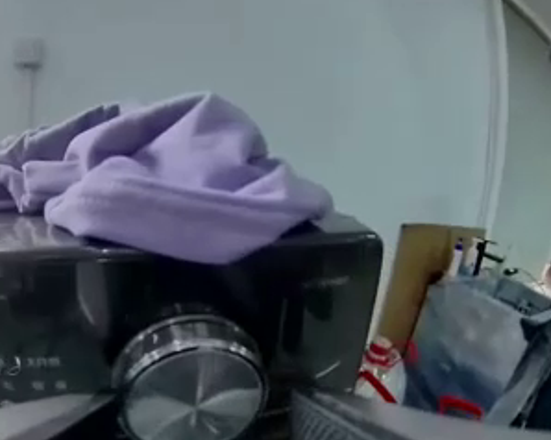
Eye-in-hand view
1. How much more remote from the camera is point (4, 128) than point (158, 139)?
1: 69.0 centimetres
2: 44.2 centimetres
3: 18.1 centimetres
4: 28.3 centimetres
2
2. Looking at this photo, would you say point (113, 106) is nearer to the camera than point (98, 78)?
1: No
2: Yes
2
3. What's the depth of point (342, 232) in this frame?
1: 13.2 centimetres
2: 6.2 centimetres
1
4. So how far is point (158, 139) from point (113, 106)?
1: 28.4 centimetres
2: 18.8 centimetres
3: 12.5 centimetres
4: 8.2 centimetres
4
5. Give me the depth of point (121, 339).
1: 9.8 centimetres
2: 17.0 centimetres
1
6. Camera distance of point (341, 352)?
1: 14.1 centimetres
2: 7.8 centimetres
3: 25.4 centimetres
1
